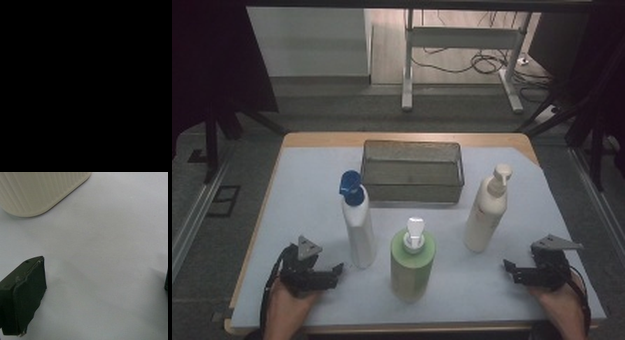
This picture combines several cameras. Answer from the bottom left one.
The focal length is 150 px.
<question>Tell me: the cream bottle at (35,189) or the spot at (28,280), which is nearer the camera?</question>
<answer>The spot at (28,280)</answer>
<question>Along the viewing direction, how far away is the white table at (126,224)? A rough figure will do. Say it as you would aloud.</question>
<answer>Five inches</answer>
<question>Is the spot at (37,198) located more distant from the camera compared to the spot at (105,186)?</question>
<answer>No</answer>
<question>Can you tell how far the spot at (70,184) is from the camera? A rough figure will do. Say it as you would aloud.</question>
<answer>Five inches</answer>
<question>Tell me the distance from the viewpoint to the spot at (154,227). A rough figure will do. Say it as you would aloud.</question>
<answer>Five inches</answer>
